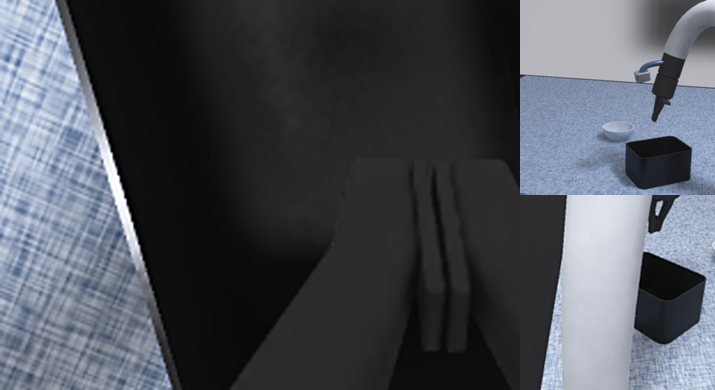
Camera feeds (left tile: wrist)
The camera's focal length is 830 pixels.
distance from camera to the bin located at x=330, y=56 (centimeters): 26
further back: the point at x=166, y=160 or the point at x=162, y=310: point at x=166, y=160
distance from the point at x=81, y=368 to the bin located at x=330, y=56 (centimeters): 14
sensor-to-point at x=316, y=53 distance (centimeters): 26
